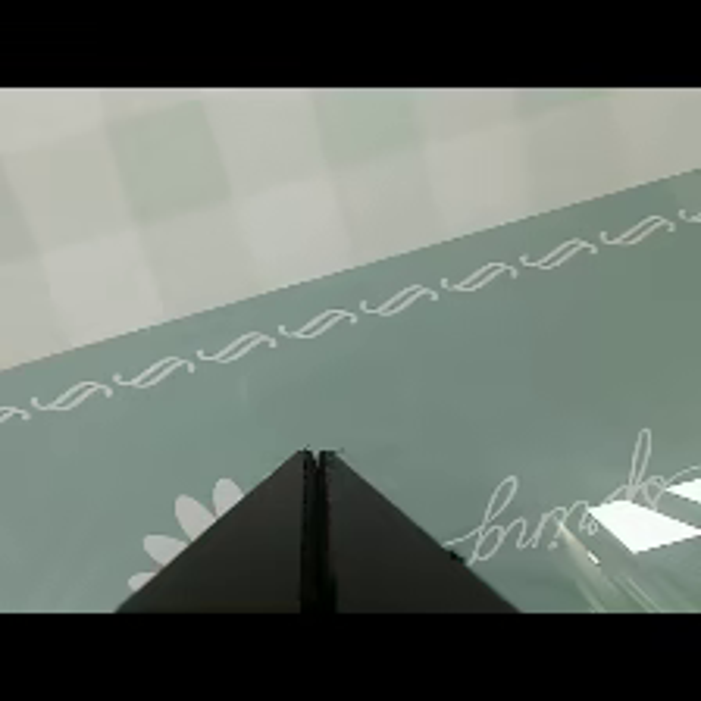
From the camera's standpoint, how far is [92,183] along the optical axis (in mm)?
287

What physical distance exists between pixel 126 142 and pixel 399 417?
156mm

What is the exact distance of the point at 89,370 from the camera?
30.3 cm

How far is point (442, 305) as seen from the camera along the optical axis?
1.031ft

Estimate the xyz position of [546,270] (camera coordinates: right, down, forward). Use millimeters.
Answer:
(92, -39, 316)

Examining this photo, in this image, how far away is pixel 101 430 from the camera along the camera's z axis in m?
0.31

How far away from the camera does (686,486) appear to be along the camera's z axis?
0.35 metres

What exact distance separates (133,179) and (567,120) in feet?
0.57

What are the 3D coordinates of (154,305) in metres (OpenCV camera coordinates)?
(-0.069, -0.023, 0.300)

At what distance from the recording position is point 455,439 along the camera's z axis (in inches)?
12.94

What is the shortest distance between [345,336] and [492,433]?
7.9 cm

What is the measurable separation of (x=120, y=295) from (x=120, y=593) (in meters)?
0.13

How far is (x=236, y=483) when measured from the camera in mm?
322

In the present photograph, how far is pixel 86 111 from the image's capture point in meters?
0.28

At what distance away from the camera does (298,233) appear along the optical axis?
300 millimetres

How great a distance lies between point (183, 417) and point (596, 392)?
18.0 cm

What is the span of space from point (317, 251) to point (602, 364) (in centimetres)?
13.5

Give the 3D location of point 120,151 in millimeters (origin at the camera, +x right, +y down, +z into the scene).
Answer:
(-78, -80, 286)
